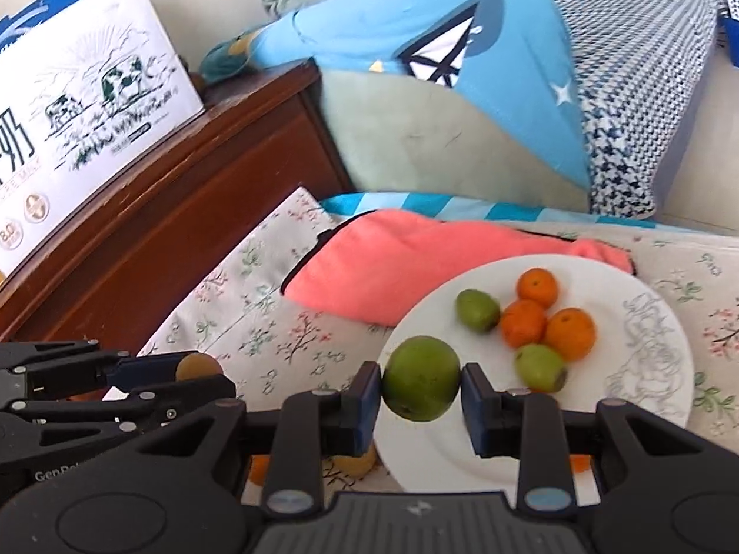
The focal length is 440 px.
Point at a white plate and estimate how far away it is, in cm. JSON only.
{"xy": [638, 361], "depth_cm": 24.4}
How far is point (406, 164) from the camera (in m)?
0.51
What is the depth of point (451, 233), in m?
0.38
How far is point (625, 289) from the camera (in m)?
0.28
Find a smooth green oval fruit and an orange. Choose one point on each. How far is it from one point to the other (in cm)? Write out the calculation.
Smooth green oval fruit: at (478, 310), depth ≈ 29.4 cm
Orange: at (569, 331), depth ≈ 25.4 cm
Gap across the image ≈ 5.3 cm
Depth gap = 29.4 - 25.4 = 4.0 cm
Distance = sqrt(gap across the image^2 + depth gap^2) = sqrt(5.3^2 + 4.0^2) = 6.6 cm
